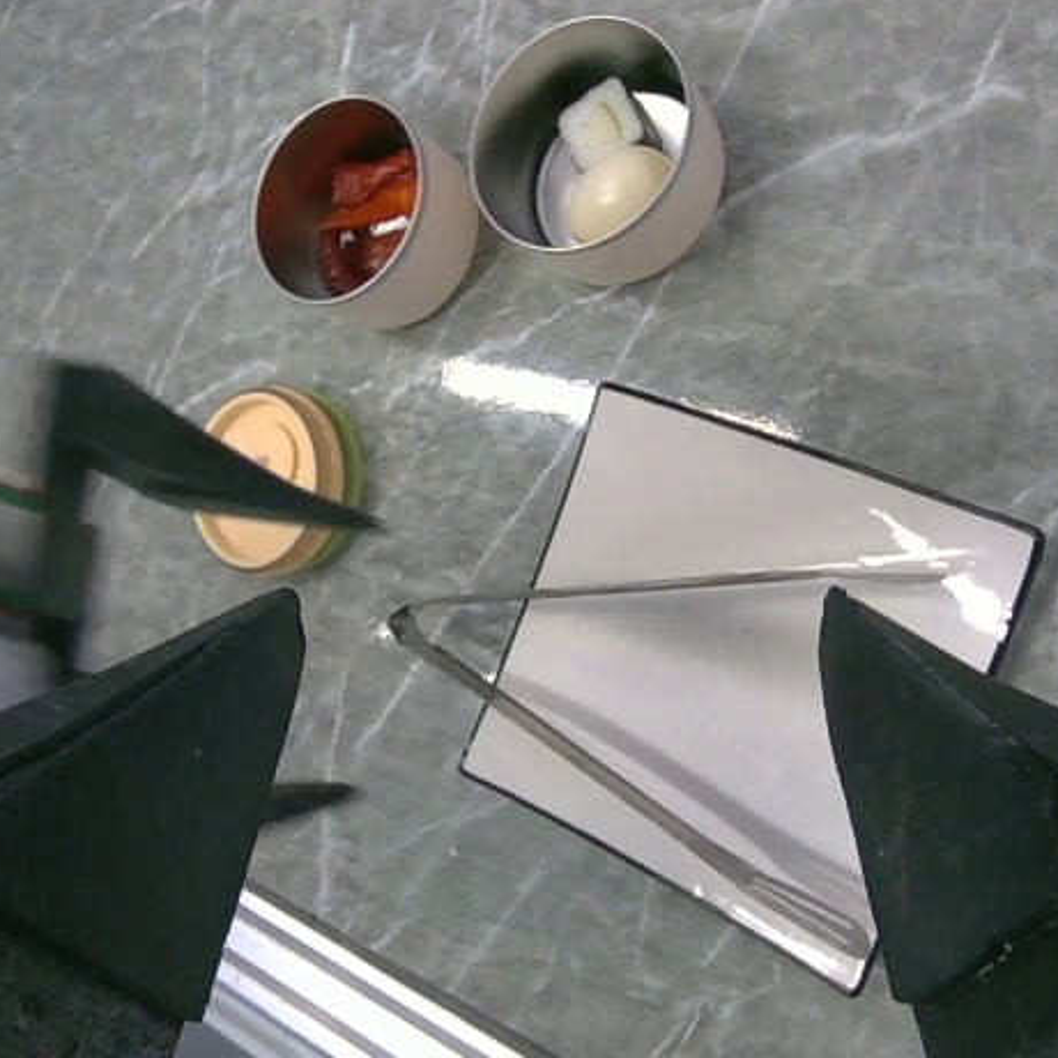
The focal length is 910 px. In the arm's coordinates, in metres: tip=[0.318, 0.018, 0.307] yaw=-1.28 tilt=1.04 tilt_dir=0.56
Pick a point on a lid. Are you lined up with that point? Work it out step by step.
Lid: pixel (256, 424)
Where the gripper would land if lowered straight down: (856, 603)
Gap right in the picture ~ -0.340 m
Gap up in the picture ~ 0.106 m
Picture right, in the arm's axes = (cos(yaw), sin(yaw)) = (cos(-1.28), sin(-1.28)) = (0.287, -0.958)
Picture up, in the arm's axes = (-sin(yaw), cos(yaw)) = (0.958, 0.287)
Move = gap right * picture right + gap up * picture up = -0.340 * (0.287, -0.958) + 0.106 * (0.958, 0.287) = (0.004, 0.356) m
New position = tip + move = (0.318, 0.018) + (0.004, 0.356) = (0.322, 0.374) m
Distance to move = sqrt(0.004**2 + 0.356**2) = 0.356 m
Lined up (within 0.02 m)? 0.356 >= 0.02, so no
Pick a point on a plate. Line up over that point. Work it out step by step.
Plate: pixel (691, 688)
Where the gripper would land if lowered straight down: (856, 603)
Gap right in the picture ~ -0.076 m
Gap up in the picture ~ -0.040 m
Picture right, in the arm's axes = (cos(yaw), sin(yaw)) = (cos(-1.28), sin(-1.28)) = (0.287, -0.958)
Picture up, in the arm's axes = (-sin(yaw), cos(yaw)) = (0.958, 0.287)
Move = gap right * picture right + gap up * picture up = -0.076 * (0.287, -0.958) + (-0.040) * (0.958, 0.287) = (-0.060, 0.061) m
New position = tip + move = (0.318, 0.018) + (-0.060, 0.061) = (0.258, 0.079) m
Distance to move = sqrt((-0.060)**2 + 0.061**2) = 0.086 m
Lined up before the move (within 0.02 m)? 0.086 >= 0.02, so no
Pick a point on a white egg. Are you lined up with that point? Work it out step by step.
White egg: pixel (619, 185)
Where the gripper would land if lowered straight down: (856, 603)
Gap right in the picture ~ -0.097 m
Gap up in the picture ~ 0.200 m
Picture right, in the arm's axes = (cos(yaw), sin(yaw)) = (cos(-1.28), sin(-1.28)) = (0.287, -0.958)
Picture up, in the arm's axes = (-sin(yaw), cos(yaw)) = (0.958, 0.287)
Move = gap right * picture right + gap up * picture up = -0.097 * (0.287, -0.958) + 0.200 * (0.958, 0.287) = (0.164, 0.150) m
New position = tip + move = (0.318, 0.018) + (0.164, 0.150) = (0.482, 0.168) m
Distance to move = sqrt(0.164**2 + 0.150**2) = 0.222 m
Lined up (within 0.02 m)? 0.222 >= 0.02, so no
